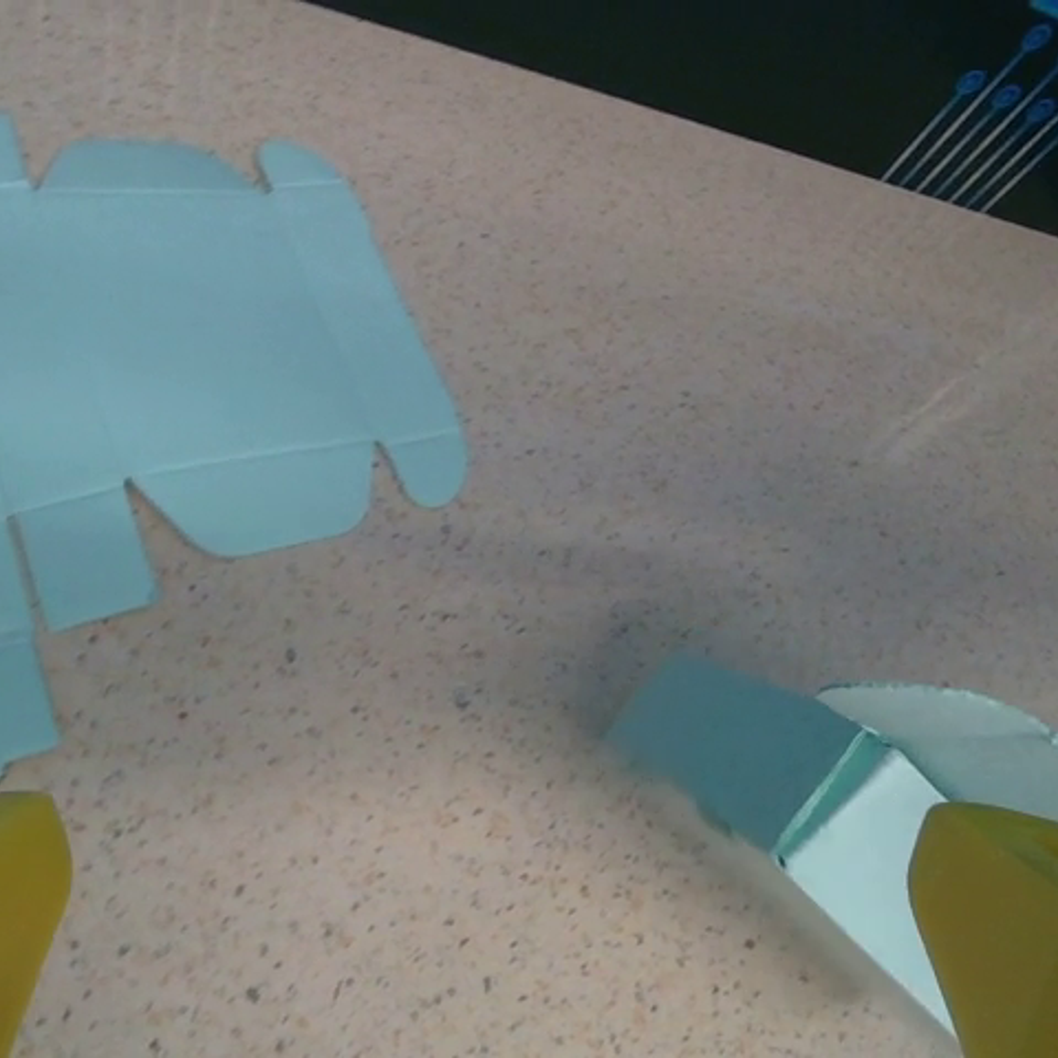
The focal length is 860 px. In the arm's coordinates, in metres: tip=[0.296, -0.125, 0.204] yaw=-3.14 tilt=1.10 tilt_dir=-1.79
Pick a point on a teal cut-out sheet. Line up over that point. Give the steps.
Teal cut-out sheet: pixel (3, 351)
Spot straight below the gripper: (226, 987)
Error right in the picture ≈ -0.117 m
Error up in the picture ≈ 0.202 m
Picture right, in the arm's axes = (cos(yaw), sin(yaw)) = (cos(-3.14), sin(-3.14)) = (-1.000, -0.002)
Picture up, in the arm's axes = (-sin(yaw), cos(yaw)) = (0.002, -1.000)
Move = error right · picture right + error up · picture up = -0.117 · (-1.000, -0.002) + 0.202 · (0.002, -1.000) = (0.117, -0.202) m
Target = tip + move = (0.296, -0.125) + (0.117, -0.202) = (0.413, -0.327) m
Length of the move = √(0.117² + (-0.202)²) = 0.233 m
Already lined up (within 0.02 m)? 0.233 ≥ 0.02, so no
